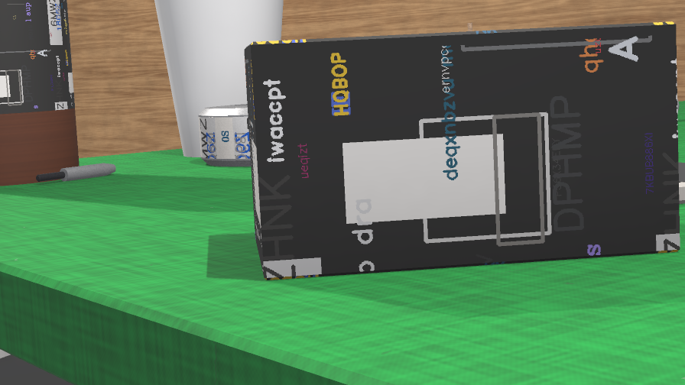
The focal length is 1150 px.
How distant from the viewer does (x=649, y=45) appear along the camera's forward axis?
0.32 m

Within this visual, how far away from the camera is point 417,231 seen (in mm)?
322

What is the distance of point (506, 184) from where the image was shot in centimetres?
32.3

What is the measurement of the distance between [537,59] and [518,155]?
2.7cm

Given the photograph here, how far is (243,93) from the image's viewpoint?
30.35 inches

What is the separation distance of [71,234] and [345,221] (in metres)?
0.15

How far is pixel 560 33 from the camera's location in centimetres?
32.0

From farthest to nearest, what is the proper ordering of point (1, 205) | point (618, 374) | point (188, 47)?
point (188, 47)
point (1, 205)
point (618, 374)

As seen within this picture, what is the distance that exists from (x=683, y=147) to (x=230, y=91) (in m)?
0.29

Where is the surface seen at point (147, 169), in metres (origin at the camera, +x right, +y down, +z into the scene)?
(-0.120, -0.014, 0.708)

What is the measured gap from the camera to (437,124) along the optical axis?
319 mm

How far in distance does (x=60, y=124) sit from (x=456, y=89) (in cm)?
39.7

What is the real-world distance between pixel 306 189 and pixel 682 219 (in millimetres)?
147

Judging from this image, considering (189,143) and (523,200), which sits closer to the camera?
(523,200)

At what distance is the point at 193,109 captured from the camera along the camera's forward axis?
0.78m

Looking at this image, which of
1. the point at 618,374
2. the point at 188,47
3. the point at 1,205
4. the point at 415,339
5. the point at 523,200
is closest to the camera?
the point at 618,374

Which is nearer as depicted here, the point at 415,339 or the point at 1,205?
the point at 415,339

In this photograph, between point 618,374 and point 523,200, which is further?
point 523,200

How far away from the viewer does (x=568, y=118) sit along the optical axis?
1.059ft

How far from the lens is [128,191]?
58.0 cm

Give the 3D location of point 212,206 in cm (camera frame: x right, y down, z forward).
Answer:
(-5.6, 0.6, 49.8)

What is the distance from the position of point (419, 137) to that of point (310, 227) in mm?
39

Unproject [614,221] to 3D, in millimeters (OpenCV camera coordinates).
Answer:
(77, 8, 327)
